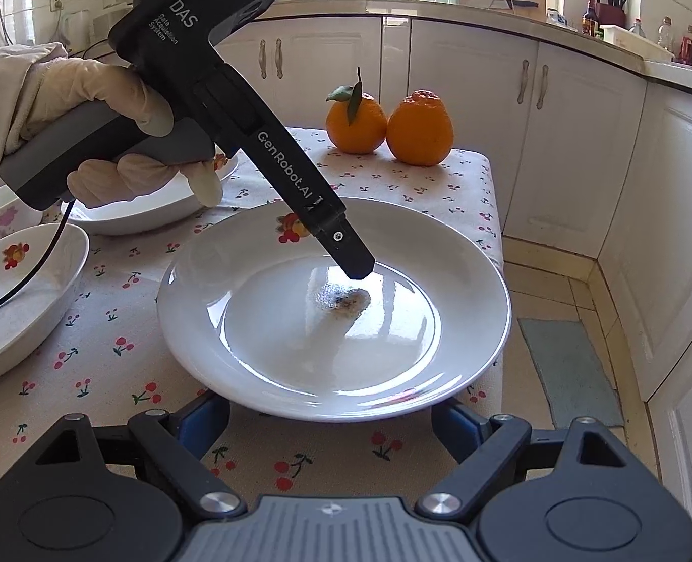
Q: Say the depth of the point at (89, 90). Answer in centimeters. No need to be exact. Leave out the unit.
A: 13
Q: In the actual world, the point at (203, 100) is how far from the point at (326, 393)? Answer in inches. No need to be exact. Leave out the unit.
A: 5
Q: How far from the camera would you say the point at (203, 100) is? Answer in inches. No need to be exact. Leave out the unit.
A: 5
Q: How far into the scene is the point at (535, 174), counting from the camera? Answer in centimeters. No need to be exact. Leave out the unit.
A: 107
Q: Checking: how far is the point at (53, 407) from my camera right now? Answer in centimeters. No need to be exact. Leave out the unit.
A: 15
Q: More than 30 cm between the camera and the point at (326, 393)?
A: No.
